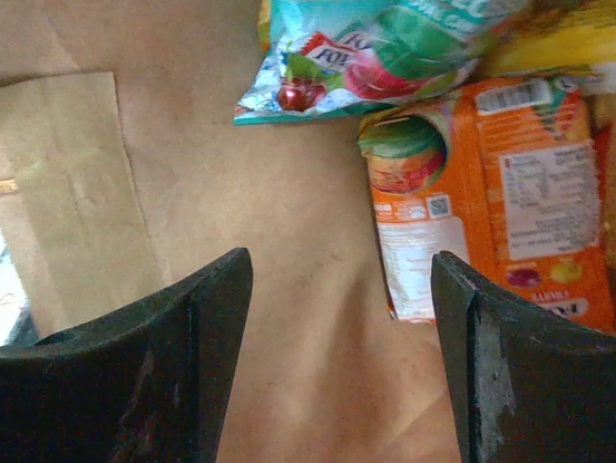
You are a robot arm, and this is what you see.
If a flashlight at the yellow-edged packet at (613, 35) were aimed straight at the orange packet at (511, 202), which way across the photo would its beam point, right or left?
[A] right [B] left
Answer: B
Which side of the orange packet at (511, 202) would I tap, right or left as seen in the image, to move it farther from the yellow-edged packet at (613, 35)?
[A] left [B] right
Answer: B
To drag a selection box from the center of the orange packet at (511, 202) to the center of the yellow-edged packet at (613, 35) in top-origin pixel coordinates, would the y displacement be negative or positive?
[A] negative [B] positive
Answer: A
